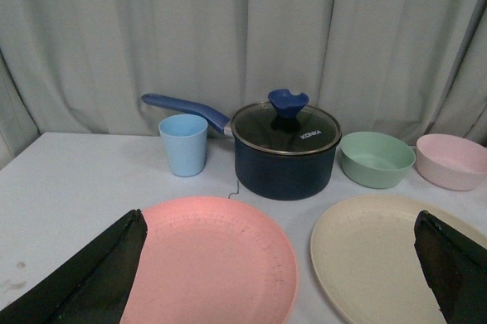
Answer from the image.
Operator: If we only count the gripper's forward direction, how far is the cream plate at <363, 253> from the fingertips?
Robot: 20.6 cm
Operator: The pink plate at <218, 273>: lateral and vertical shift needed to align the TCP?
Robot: left by 3.7 cm; down by 25.4 cm
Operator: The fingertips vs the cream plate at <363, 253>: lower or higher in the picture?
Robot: higher
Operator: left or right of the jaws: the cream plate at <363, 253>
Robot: right
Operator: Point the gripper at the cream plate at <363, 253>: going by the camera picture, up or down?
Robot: down
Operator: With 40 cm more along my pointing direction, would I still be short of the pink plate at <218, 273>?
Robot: no
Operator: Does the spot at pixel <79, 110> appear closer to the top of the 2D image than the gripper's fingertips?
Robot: yes
